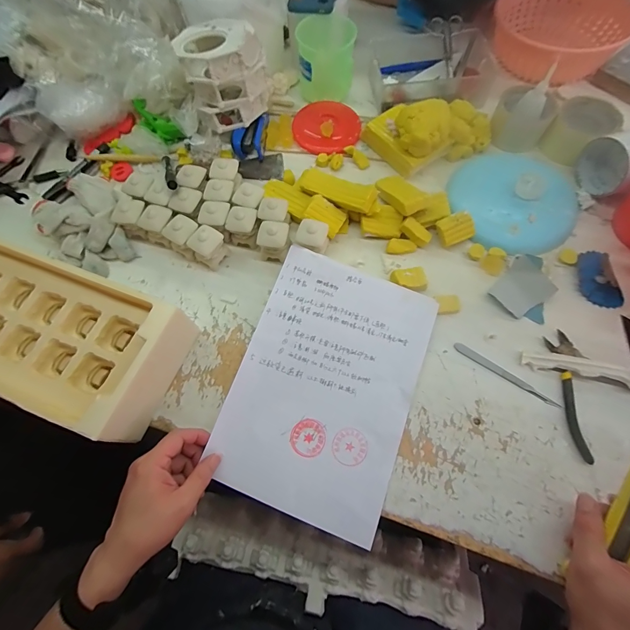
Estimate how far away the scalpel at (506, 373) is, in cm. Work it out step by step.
Opposite edges: (453, 344), (561, 407)
Physical size ≈ 15.4 cm
Size in the image = √((561 - 453)² + (407 - 344)²) = 125 px
Focal length ≈ 340 px
Distance from the camera = focal length × physical size / size in the image = 340 × 15.4 / 125 = 41.9 cm
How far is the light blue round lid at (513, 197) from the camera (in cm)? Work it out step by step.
Opposite edges: (449, 201), (578, 201)
Physical size ≈ 19.5 cm
Size in the image = 578 - 449 = 129 px
Distance from the camera = focal length × physical size / size in the image = 340 × 19.5 / 129 = 51.4 cm
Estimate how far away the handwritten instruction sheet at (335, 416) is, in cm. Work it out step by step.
Opposite edges: (372, 276), (280, 512)
Physical size ≈ 30.5 cm
Size in the image = √((372 - 280)² + (512 - 276)²) = 253 px
Distance from the camera = focal length × physical size / size in the image = 340 × 30.5 / 253 = 41.0 cm
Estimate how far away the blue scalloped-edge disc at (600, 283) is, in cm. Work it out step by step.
Opposite edges: (587, 251), (608, 308)
Physical size ≈ 8.3 cm
Size in the image = √((608 - 587)² + (308 - 251)²) = 61 px
Distance from the camera = focal length × physical size / size in the image = 340 × 8.3 / 61 = 46.3 cm
